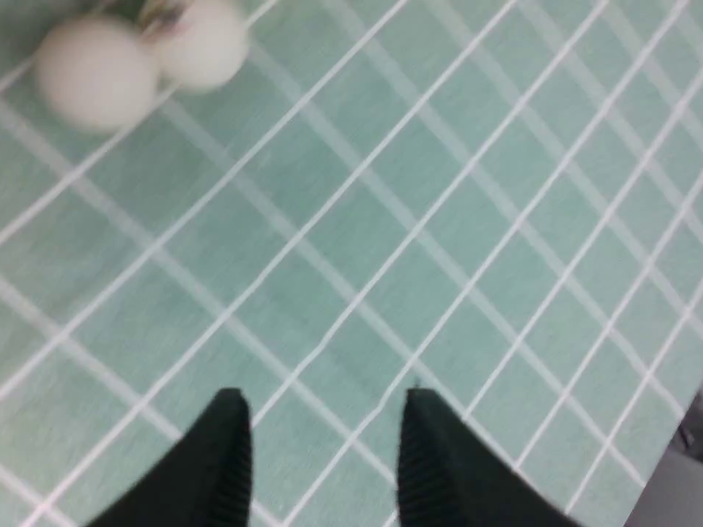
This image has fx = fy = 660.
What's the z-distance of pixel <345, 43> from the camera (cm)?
Around 30.1 cm.
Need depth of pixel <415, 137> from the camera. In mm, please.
Around 314 mm.
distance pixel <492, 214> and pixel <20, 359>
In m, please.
Around 0.221 m.
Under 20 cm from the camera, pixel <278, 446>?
No.
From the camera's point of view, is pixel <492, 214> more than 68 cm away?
No.
